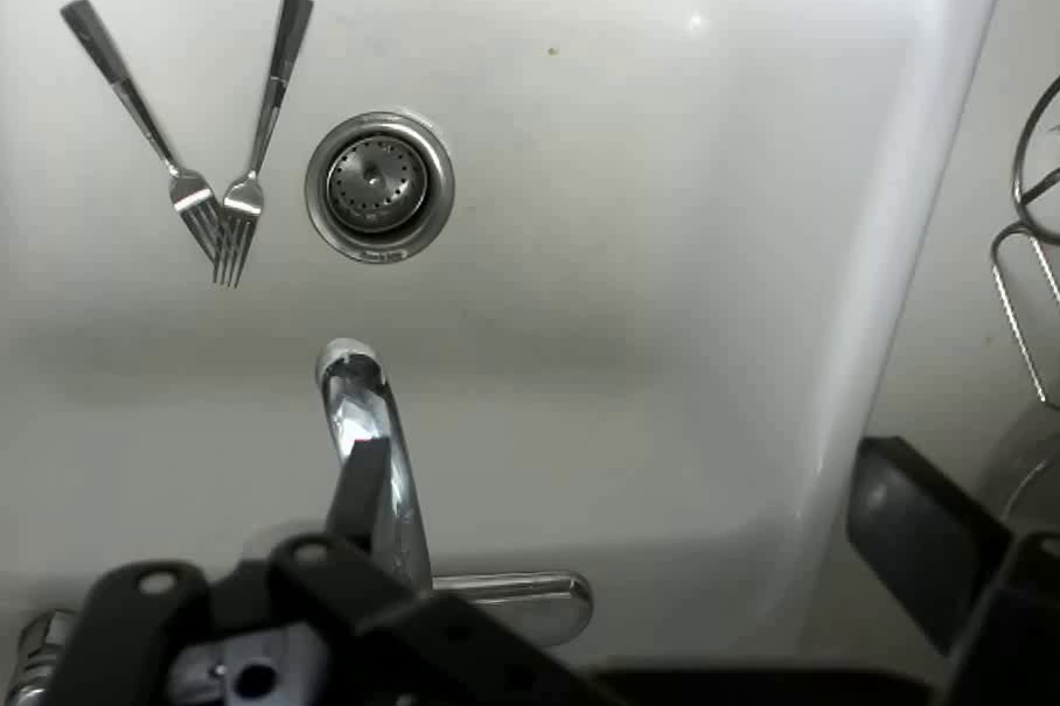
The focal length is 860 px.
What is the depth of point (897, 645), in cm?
69.3
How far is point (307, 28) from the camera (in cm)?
58.6
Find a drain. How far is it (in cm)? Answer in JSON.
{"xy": [382, 168], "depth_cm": 63.9}
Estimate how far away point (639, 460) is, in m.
0.640
